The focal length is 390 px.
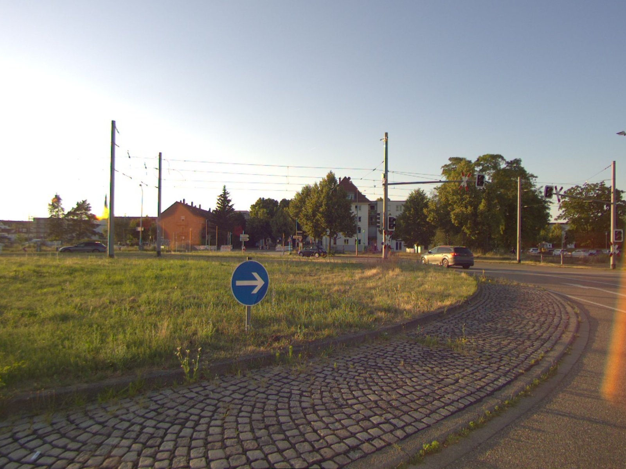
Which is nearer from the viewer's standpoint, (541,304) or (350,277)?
(541,304)

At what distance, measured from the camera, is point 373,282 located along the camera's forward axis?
11.6 metres

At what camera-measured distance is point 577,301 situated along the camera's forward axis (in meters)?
10.3

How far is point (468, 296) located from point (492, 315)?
2140mm

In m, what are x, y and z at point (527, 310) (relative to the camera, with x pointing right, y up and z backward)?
(4.41, -1.50, -8.17)

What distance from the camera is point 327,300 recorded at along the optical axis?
297 inches

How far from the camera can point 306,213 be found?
58548 millimetres

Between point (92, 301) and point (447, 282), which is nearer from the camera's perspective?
point (92, 301)

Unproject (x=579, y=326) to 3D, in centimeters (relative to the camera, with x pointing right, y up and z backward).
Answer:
(471, -156, -707)

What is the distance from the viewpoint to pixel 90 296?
7.03m

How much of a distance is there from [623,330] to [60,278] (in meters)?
12.1

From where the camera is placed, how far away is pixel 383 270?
15.9 meters

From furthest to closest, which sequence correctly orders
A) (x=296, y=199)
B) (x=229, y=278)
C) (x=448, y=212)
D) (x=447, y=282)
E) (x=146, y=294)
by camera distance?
(x=296, y=199) > (x=448, y=212) > (x=447, y=282) > (x=146, y=294) > (x=229, y=278)

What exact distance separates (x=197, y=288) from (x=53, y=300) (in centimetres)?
274

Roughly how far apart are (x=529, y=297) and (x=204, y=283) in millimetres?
8172

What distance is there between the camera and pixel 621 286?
14.8 meters

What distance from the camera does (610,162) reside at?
3346 centimetres

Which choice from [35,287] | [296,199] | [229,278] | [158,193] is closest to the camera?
[229,278]

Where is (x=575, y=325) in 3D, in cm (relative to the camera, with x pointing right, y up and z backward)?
(467, -157, -711)

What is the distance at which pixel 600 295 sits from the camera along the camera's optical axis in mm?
11937

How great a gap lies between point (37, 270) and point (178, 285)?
549cm

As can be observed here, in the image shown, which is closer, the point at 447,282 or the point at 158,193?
the point at 447,282

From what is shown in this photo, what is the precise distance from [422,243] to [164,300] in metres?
67.6
